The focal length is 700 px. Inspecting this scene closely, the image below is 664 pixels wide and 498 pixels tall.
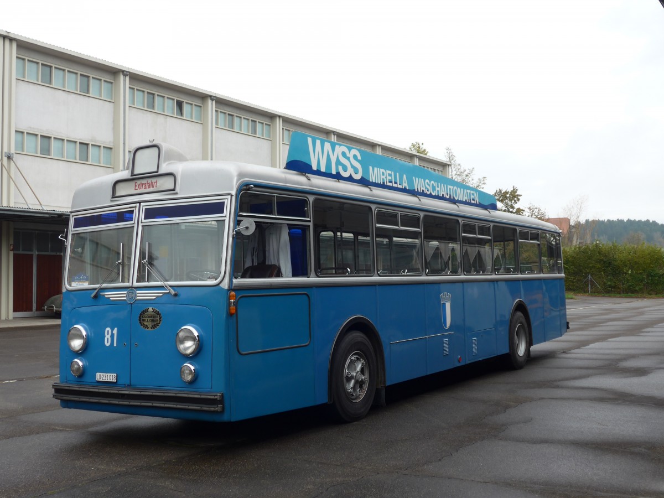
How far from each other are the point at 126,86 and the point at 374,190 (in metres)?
28.3

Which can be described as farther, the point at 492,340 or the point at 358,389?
the point at 492,340

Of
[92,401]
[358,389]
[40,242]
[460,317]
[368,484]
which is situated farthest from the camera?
[40,242]

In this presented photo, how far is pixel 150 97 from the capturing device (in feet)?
119

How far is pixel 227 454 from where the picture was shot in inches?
260

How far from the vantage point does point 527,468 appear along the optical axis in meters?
6.04

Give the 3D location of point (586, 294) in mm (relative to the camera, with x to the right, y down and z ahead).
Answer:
(19289, 3456, 53344)

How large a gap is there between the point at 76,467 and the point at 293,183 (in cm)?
341

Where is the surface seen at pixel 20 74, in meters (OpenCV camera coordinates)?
(-13.29, -7.45, 30.08)

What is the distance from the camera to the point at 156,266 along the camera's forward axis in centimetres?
687

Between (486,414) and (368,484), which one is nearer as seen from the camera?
(368,484)

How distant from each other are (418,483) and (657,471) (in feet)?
6.81

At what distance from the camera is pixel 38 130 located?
100 ft

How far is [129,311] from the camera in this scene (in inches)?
271

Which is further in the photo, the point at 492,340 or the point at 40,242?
the point at 40,242

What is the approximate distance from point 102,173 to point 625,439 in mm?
30671

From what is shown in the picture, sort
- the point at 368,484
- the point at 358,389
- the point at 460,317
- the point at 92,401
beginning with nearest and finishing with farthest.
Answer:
the point at 368,484 → the point at 92,401 → the point at 358,389 → the point at 460,317

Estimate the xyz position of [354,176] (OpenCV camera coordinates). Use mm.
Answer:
(278, -902, 8734)

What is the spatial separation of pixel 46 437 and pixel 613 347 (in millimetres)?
12994

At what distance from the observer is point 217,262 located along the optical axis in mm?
6559

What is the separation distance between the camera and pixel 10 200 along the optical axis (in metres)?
29.2

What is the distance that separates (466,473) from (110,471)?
9.90 ft

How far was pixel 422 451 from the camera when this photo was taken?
6633 mm
